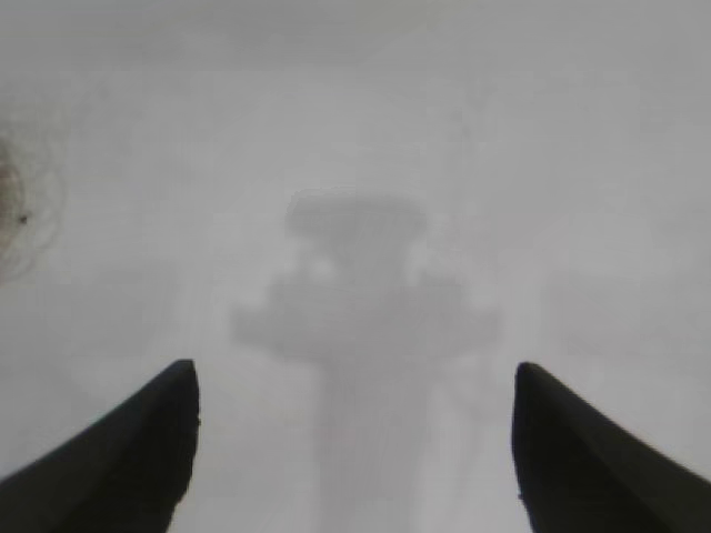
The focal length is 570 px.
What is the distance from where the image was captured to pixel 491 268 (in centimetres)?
37.7

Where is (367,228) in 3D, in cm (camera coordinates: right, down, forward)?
(0.5, -1.7, 37.4)

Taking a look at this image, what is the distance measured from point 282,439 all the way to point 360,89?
23.3 centimetres

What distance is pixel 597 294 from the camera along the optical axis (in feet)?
1.243

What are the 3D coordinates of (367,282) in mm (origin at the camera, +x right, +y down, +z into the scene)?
(5, 19, 374)

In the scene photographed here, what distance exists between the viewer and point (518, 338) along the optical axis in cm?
37.7

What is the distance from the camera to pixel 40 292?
1.208 ft

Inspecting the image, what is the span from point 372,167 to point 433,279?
0.275 feet

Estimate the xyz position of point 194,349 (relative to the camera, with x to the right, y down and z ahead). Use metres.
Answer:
(-0.106, 0.061, 0.371)

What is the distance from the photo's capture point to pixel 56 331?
368mm

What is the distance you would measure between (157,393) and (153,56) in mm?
312

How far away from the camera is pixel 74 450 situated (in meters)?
0.086

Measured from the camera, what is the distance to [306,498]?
1.223 feet

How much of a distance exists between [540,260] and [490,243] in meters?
0.035

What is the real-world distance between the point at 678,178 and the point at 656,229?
0.037 m

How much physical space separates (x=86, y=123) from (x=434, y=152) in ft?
0.727

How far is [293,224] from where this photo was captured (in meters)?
0.372

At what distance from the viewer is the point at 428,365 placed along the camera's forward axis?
37.5 centimetres
